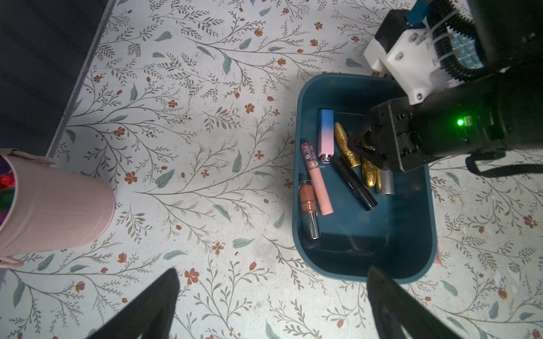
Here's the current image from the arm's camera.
In an upside-down mirrored copy of this picture, flipped only top to bottom, which half holds the part of the shallow teal plastic storage box at pixel 387,237: left or right?
right

If I widen the canvas only on the side opposite where the gold glitter lipstick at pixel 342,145 lies relative to the gripper, do I extend the left or right edge?
left

